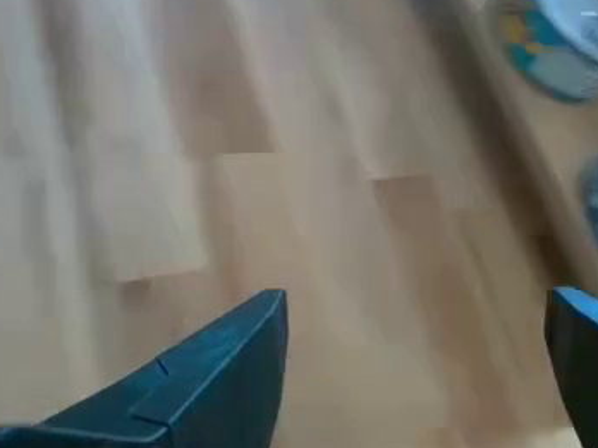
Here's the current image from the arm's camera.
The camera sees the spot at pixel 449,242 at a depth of 0.278 m.
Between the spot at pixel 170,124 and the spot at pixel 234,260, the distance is 0.065 m.
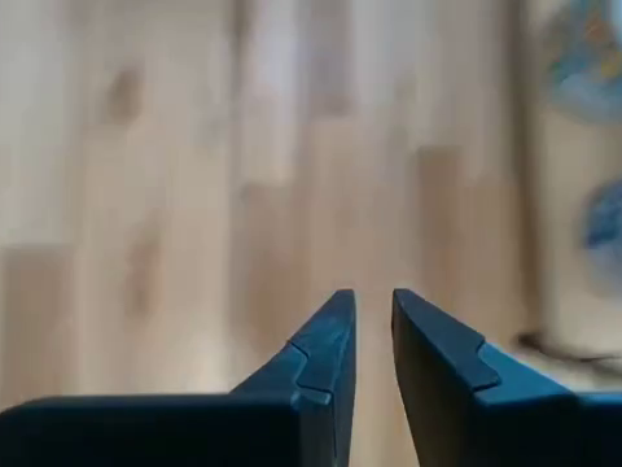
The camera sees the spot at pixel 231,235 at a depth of 0.281 m.
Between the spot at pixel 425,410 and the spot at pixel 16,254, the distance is 0.271 m.
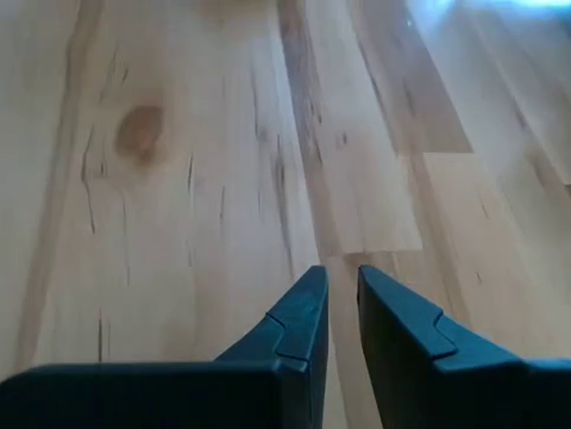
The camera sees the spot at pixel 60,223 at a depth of 0.135 m.
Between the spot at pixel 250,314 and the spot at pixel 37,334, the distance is 0.062 m.
